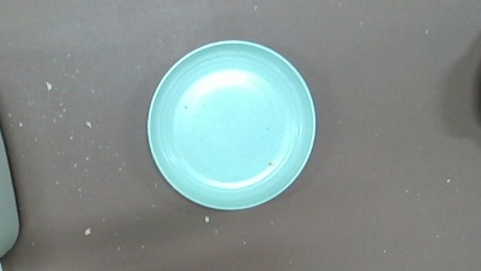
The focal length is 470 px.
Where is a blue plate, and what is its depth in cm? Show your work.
Position in the image: (232, 107)
Opposite edges: (231, 41), (231, 208)
Size in the image = 208 - 41 = 167 px
Physical size ≈ 19.8 cm
Depth = focal length * physical size / size in the image = 470 * 19.8 / 167 = 55.7 cm
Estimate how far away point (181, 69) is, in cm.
54.8
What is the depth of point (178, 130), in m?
0.57
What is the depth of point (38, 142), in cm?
57.2
